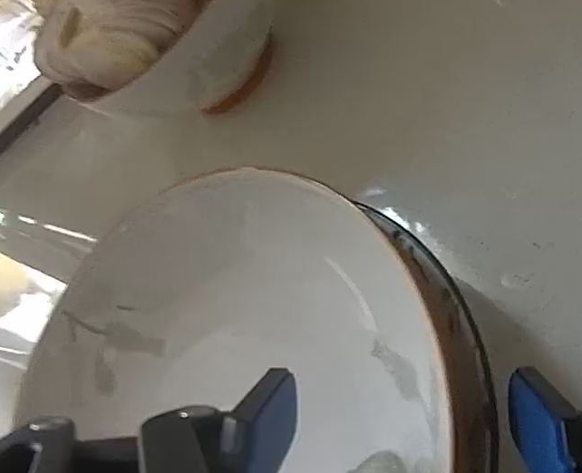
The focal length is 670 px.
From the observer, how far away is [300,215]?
0.612ft

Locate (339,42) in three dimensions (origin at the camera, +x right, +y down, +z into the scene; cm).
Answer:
(2.1, -9.0, 30.1)

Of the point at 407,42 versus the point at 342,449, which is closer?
the point at 342,449

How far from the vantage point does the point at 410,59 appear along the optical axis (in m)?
0.270

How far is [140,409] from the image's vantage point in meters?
0.230

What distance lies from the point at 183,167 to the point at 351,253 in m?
0.179

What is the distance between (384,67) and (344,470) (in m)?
0.169

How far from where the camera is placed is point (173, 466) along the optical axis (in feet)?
0.268

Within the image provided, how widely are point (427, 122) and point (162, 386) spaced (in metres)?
0.139

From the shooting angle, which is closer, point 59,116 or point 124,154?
point 124,154

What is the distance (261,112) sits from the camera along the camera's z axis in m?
0.314

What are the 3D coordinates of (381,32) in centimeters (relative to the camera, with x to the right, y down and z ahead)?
(3.9, -9.1, 28.8)

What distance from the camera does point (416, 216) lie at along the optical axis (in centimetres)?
23.7

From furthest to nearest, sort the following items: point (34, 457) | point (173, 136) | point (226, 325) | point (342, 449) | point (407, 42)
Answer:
point (173, 136) > point (407, 42) > point (226, 325) > point (342, 449) > point (34, 457)

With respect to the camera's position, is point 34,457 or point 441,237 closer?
point 34,457

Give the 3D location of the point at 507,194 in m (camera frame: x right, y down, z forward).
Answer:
(0.073, -0.014, 0.218)

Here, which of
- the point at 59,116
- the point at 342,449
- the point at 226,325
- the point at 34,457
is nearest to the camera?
the point at 34,457

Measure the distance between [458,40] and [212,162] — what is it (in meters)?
0.131

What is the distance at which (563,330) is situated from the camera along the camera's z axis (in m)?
0.188

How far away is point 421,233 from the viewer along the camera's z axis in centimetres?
23.3

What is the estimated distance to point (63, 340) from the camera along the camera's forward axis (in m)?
0.227

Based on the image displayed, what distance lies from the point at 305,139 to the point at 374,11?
0.070m

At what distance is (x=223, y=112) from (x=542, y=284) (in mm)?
191
